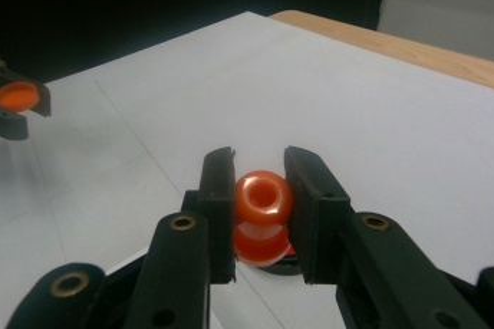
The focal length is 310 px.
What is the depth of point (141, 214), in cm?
23.8
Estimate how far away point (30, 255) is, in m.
0.223
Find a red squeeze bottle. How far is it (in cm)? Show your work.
Pixel: (263, 191)
Edge pixels: (263, 171), (263, 266)
Span in the image = 266 - 171 = 95 px
Physical span ≈ 2.9 cm
Distance from the camera = focal length × physical span / span in the image = 310 × 2.9 / 95 = 9.5 cm
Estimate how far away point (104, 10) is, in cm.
52.2
